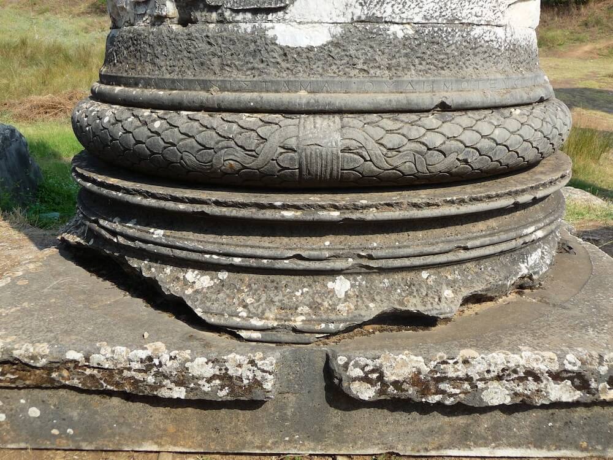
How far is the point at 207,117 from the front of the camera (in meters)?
1.83

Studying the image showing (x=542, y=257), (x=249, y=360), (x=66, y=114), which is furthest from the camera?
(x=66, y=114)

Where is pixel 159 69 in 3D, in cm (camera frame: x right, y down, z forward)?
(-52, -57, 197)

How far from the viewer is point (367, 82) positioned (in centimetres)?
181

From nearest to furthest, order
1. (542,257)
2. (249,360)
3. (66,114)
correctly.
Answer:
(249,360)
(542,257)
(66,114)

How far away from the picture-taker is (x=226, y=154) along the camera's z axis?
5.87 feet

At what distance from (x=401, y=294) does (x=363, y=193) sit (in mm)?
363

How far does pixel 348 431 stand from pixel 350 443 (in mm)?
44

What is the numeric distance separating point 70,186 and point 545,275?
4139 millimetres

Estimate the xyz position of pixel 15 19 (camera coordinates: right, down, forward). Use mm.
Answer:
(-8841, -6400, 16766)

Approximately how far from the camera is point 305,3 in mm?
1791

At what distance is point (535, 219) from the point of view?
212 centimetres

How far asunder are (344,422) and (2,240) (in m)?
2.62

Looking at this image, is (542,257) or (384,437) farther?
(542,257)

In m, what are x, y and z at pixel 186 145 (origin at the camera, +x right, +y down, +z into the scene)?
(-0.40, -0.28, 1.82)

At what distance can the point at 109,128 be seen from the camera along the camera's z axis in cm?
201

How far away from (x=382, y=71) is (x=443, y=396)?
107cm

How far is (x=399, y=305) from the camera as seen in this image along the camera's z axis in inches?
72.4

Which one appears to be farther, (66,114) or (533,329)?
(66,114)

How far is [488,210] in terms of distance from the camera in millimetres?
1912

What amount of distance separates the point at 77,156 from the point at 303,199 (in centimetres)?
126

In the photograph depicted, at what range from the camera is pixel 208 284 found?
1.88m
